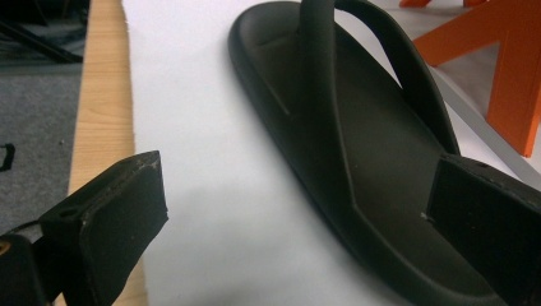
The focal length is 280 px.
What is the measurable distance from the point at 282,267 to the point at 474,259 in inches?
3.38

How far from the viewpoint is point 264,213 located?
0.514 ft

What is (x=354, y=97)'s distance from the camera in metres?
0.20

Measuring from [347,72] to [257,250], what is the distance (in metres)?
0.15

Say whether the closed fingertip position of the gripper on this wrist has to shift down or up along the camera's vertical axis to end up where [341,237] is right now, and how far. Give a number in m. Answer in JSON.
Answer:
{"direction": "down", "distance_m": 0.040}

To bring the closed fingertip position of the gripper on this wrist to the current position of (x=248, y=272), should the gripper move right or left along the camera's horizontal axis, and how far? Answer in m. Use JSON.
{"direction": "left", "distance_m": 0.021}

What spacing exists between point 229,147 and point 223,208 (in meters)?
0.04

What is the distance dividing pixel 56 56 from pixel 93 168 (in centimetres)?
117.0

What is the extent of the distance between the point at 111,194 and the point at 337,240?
122 millimetres

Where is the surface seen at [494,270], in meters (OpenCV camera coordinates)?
(0.058, 0.030, 0.071)

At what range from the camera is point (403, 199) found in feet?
0.51

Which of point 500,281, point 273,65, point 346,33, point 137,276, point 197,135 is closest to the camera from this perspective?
point 500,281

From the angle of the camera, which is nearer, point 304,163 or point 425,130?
point 304,163

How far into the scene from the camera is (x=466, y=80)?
0.26 m

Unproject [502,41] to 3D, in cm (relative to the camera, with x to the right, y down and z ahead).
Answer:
(16.8, -8.1, 20.0)

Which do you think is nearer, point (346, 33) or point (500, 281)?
point (500, 281)

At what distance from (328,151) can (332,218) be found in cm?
3.6

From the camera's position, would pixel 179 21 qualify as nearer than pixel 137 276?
No

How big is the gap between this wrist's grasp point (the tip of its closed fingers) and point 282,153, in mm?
71

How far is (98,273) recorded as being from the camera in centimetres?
6.0

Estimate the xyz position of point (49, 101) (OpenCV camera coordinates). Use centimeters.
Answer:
(-79.6, -18.7, 98.7)

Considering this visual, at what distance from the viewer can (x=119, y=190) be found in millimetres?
68

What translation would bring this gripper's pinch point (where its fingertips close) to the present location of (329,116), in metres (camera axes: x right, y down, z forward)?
(0.022, -0.027, 0.035)

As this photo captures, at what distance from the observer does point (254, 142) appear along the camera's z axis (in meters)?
0.19

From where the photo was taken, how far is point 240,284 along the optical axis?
13.2 centimetres

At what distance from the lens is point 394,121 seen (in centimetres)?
19.2

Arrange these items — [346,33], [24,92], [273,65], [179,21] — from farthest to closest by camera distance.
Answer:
[24,92] → [179,21] → [346,33] → [273,65]
